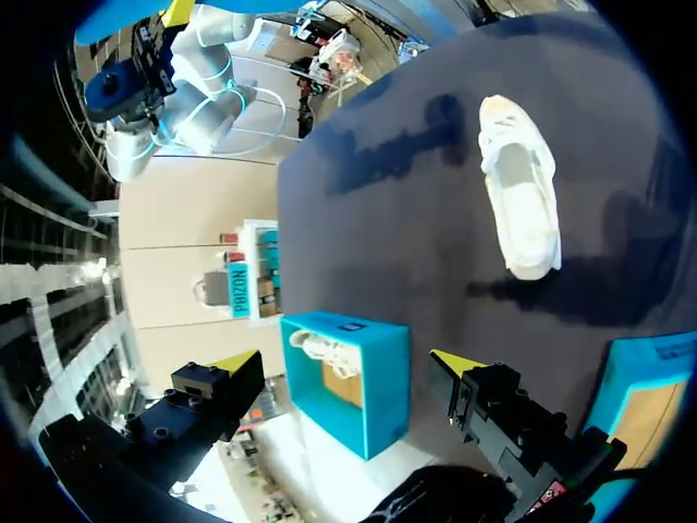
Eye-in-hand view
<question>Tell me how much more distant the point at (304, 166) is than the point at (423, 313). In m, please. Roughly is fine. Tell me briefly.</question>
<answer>Estimated 0.34 m.</answer>
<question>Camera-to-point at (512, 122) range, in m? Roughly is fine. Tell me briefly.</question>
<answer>Its depth is about 0.20 m.</answer>
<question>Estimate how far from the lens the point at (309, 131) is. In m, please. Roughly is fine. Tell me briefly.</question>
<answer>The camera is 2.22 m from the point at (309, 131).</answer>
